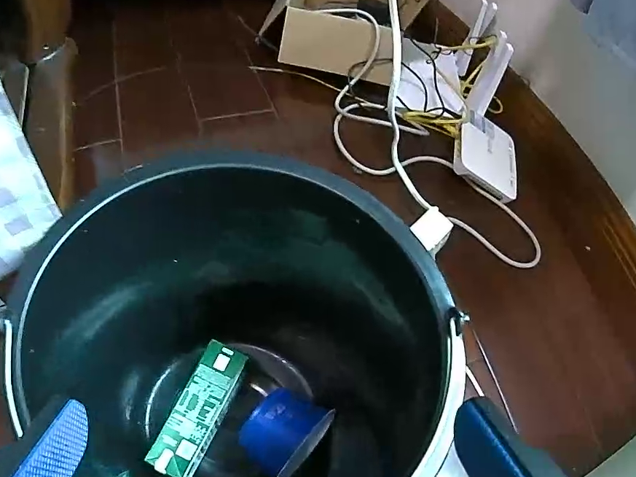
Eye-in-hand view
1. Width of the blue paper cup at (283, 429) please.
approximately 59 mm
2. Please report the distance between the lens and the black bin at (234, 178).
approximately 276 mm
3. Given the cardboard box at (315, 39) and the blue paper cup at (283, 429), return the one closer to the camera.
the blue paper cup
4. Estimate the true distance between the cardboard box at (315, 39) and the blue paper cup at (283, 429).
approximately 592 mm
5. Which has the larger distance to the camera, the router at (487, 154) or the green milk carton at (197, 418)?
the router
